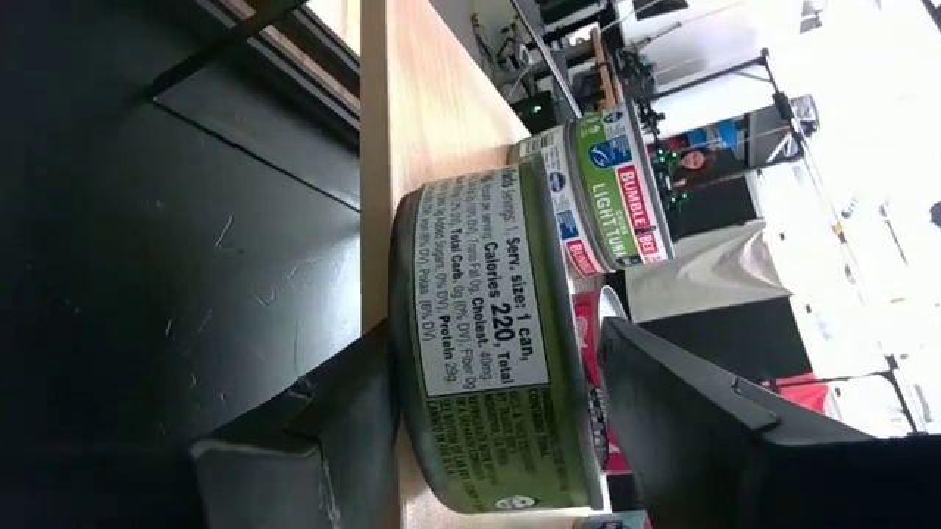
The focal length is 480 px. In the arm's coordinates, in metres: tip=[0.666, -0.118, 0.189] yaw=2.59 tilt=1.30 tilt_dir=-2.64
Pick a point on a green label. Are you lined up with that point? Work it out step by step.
Green label: at (493, 338)
Spot straight below the gripper: (85, 445)
Gap right in the image ≈ -0.014 m (measured parallel to the ground, though from here the point appears right of the landing spot)
Gap up in the image ≈ -0.005 m (measured parallel to the ground, though from here the point appears above the landing spot)
Image right, in the arm's axes = (cos(yaw), sin(yaw)) = (cos(2.59), sin(2.59)) = (-0.852, 0.524)
Image up, in the arm's axes = (-sin(yaw), cos(yaw)) = (-0.524, -0.852)
Move = gap right × image right + gap up × image up = -0.014 × (-0.852, 0.524) + (-0.005) × (-0.524, -0.852) = (0.015, -0.003) m
Goal = tip + move = (0.666, -0.118) + (0.015, -0.003) = (0.681, -0.121) m
Distance to move = √(0.015² + (-0.003)²) = 0.015 m
Lined up (within 0.02 m)? 0.015 < 0.02, so yes
